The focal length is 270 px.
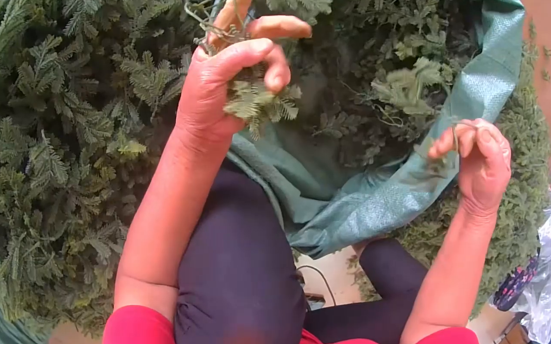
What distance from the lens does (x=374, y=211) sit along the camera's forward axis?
1.599 ft

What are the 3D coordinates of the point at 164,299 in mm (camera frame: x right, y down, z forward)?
(-122, 130, 240)

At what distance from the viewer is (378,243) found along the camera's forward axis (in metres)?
0.512

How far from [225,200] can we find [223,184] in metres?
0.029

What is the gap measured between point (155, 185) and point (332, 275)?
29.72 inches

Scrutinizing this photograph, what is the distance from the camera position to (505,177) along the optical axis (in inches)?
7.81

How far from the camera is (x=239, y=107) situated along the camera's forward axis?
7.43 inches

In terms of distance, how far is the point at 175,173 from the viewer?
238mm

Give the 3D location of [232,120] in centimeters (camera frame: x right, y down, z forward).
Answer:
(-4.0, -4.7, 23.7)

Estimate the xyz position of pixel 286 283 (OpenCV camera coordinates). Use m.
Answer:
(0.009, 0.098, 0.220)

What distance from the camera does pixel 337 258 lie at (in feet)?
2.676

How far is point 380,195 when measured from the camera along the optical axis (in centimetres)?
49.5

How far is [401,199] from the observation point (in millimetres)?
458

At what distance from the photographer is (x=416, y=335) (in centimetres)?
27.6
